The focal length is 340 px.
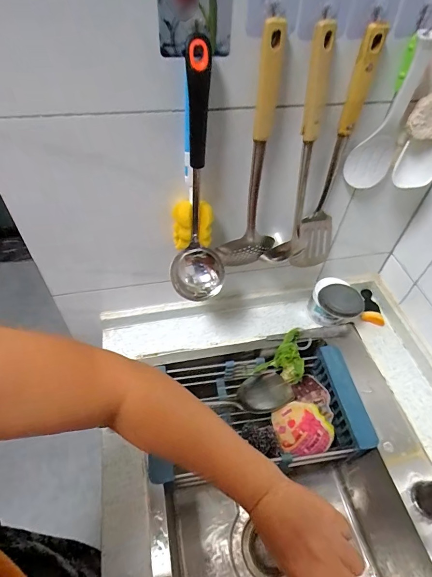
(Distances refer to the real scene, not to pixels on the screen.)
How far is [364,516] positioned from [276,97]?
2.450 ft

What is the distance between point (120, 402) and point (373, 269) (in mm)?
637

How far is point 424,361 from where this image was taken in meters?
0.66

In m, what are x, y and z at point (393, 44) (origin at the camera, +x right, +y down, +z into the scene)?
(0.213, -0.292, 0.406)

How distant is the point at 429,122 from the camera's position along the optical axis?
0.45 metres

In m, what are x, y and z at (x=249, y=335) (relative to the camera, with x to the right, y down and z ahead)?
(0.068, 0.096, 0.687)

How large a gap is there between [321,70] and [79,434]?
1.33m

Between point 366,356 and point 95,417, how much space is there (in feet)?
1.82

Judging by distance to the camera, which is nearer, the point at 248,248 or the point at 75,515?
the point at 248,248

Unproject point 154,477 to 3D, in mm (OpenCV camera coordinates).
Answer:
(-93, 285, 514)

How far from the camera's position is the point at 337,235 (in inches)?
25.29

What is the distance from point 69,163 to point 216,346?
0.41m

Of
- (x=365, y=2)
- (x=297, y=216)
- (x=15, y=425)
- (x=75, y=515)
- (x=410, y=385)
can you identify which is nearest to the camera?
(x=15, y=425)

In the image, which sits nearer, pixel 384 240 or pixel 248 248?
pixel 248 248

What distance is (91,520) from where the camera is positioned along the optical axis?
3.537 feet

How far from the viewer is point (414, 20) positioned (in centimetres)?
38.3

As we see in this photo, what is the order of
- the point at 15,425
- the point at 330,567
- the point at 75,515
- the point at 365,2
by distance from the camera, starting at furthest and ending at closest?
the point at 75,515, the point at 365,2, the point at 330,567, the point at 15,425

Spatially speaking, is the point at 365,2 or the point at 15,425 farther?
the point at 365,2

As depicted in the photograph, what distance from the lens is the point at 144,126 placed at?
41.1 centimetres

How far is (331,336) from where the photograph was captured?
705mm

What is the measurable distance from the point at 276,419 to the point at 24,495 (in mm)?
962

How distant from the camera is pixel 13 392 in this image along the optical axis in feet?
0.77

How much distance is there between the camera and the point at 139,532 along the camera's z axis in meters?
0.46
